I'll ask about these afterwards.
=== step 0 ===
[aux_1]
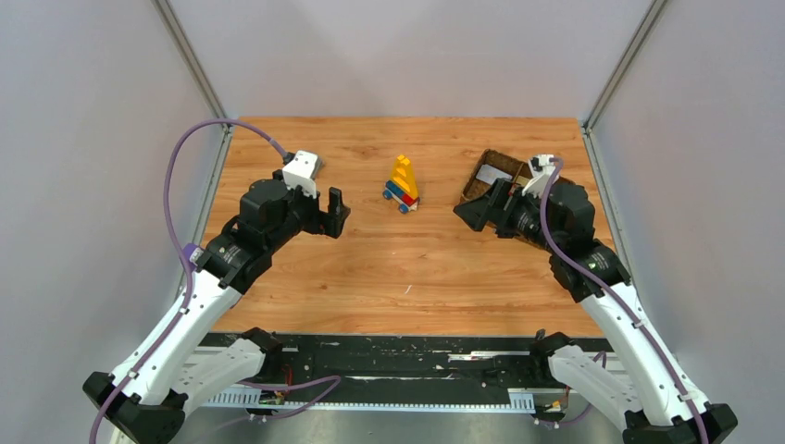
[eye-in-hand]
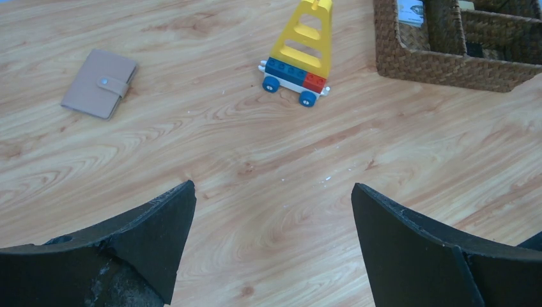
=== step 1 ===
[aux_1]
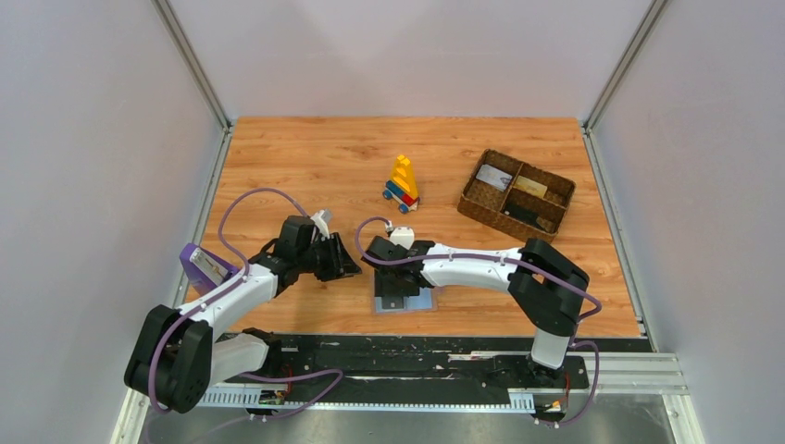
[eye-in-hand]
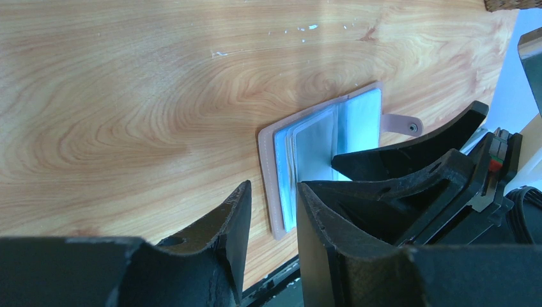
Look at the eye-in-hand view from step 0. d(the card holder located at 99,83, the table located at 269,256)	36 cm.
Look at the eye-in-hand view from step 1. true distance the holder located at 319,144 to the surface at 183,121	12 cm.
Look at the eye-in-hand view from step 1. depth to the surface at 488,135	15 cm.
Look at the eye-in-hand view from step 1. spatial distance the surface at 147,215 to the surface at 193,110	7 cm.
